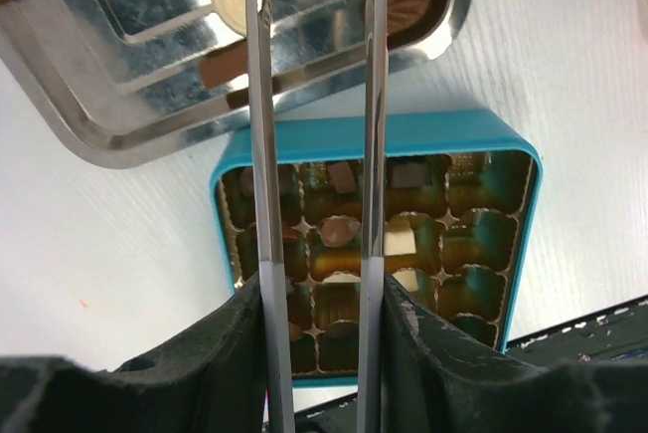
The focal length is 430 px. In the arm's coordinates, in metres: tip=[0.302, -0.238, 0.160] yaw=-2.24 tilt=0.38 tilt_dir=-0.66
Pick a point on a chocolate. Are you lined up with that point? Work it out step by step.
Chocolate: pixel (341, 175)
Spot straight below the gripper: (325, 139)
Gap right in the image ≈ 0.010 m
Gap up in the image ≈ -0.015 m
Image right, in the arm's axes = (cos(yaw), sin(yaw)) = (cos(-2.24), sin(-2.24)) = (-0.620, -0.784)
Image up, in the arm's axes = (-sin(yaw), cos(yaw)) = (0.784, -0.620)
Move = gap right * image right + gap up * image up = 0.010 * (-0.620, -0.784) + (-0.015) * (0.784, -0.620) = (-0.018, 0.001) m
New position = tip + move = (0.302, -0.238) + (-0.018, 0.001) = (0.284, -0.237) m
Length of the move = sqrt((-0.018)^2 + 0.001^2) = 0.018 m
Lined up (within 0.02 m)? 0.018 < 0.02, so yes
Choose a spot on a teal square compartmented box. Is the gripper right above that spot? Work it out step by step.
Teal square compartmented box: pixel (463, 165)
Spot straight below the gripper: (325, 139)
Gap right in the image ≈ 0.085 m
Gap up in the image ≈ -0.009 m
Image right, in the arm's axes = (cos(yaw), sin(yaw)) = (cos(-2.24), sin(-2.24)) = (-0.620, -0.784)
Image up, in the arm's axes = (-sin(yaw), cos(yaw)) = (0.784, -0.620)
Move = gap right * image right + gap up * image up = 0.085 * (-0.620, -0.784) + (-0.009) * (0.784, -0.620) = (-0.060, -0.061) m
New position = tip + move = (0.302, -0.238) + (-0.060, -0.061) = (0.242, -0.299) m
Length of the move = sqrt((-0.060)^2 + (-0.061)^2) = 0.086 m
Lined up (within 0.02 m)? 0.086 >= 0.02, so no
